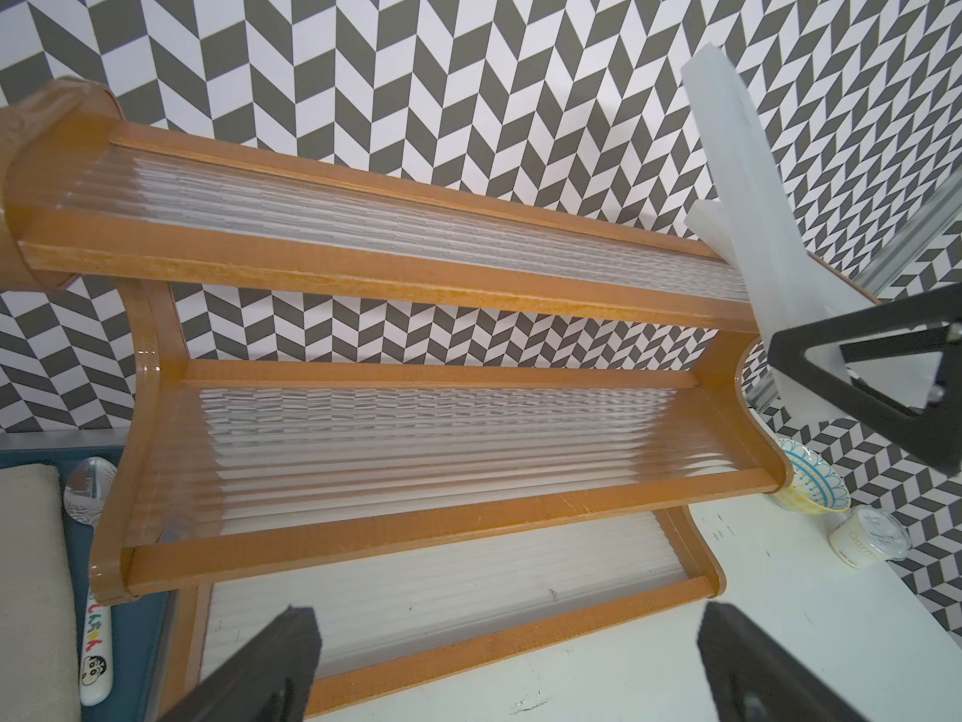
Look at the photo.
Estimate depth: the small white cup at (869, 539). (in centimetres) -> 52.9 centimetres
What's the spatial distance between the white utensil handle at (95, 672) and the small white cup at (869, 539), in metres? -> 0.801 metres
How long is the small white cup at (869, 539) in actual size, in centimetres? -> 8.6 centimetres
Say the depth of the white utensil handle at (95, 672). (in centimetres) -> 26.3 centimetres
